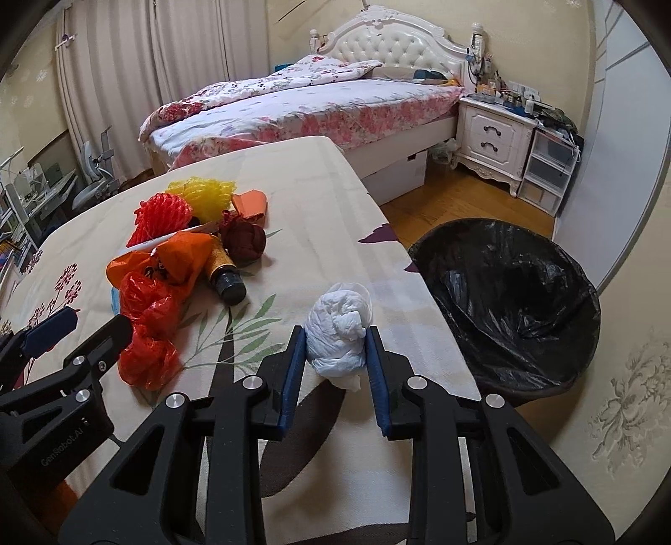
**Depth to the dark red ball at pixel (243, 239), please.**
Looks like 19.0cm.

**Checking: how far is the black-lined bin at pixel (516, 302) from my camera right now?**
Depth: 32.8cm.

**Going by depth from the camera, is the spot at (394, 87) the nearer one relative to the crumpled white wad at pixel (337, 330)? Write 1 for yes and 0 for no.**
0

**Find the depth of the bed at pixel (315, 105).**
I'd say 76.9cm.

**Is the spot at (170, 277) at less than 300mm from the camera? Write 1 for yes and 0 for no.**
1

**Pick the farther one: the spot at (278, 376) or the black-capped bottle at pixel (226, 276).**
The black-capped bottle at pixel (226, 276) is the farther one.

